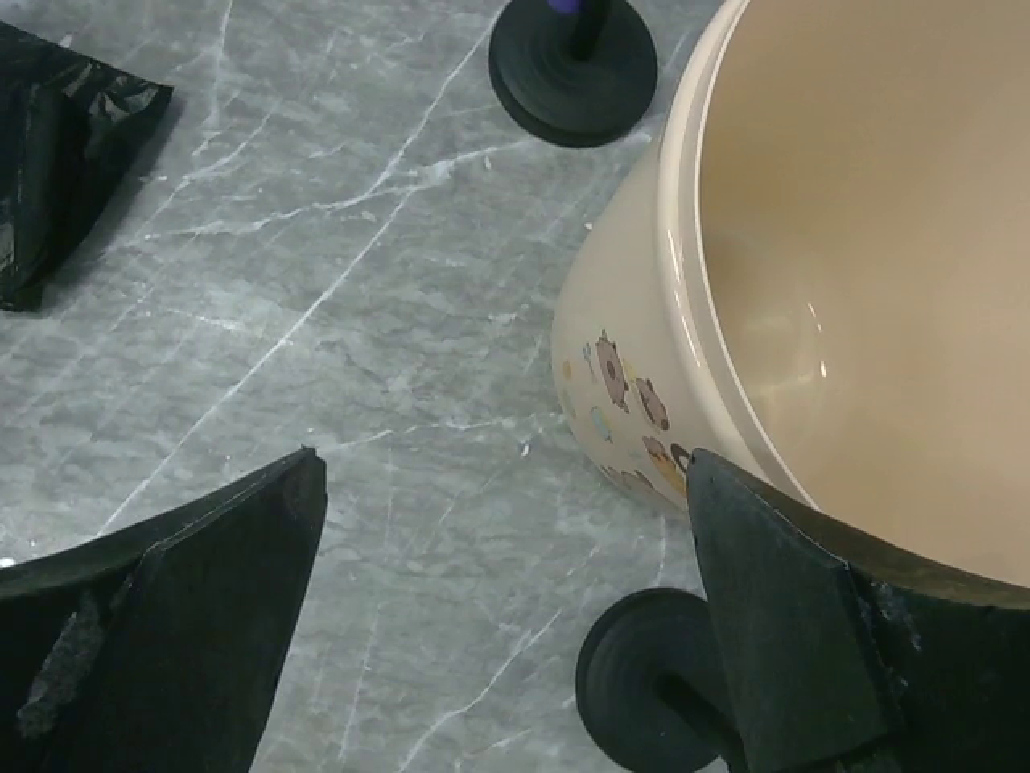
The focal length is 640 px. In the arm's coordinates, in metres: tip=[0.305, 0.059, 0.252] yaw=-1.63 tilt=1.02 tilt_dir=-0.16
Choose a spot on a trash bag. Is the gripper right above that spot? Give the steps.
Trash bag: pixel (81, 116)
Where the gripper would land: (459, 466)
Offset right in the picture ≈ -0.222 m
Offset up in the picture ≈ 0.199 m
Picture right, in the arm's axes = (cos(yaw), sin(yaw)) = (cos(-1.63), sin(-1.63)) = (-0.059, -0.998)
Picture up, in the arm's axes = (-sin(yaw), cos(yaw)) = (0.998, -0.059)
Move = offset right × picture right + offset up × picture up = -0.222 × (-0.059, -0.998) + 0.199 × (0.998, -0.059) = (0.212, 0.210) m
Target = tip + move = (0.305, 0.059) + (0.212, 0.210) = (0.517, 0.269) m
Length of the move = √(0.212² + 0.210²) = 0.298 m
Lined up (within 0.02 m)? 0.298 ≥ 0.02, so no
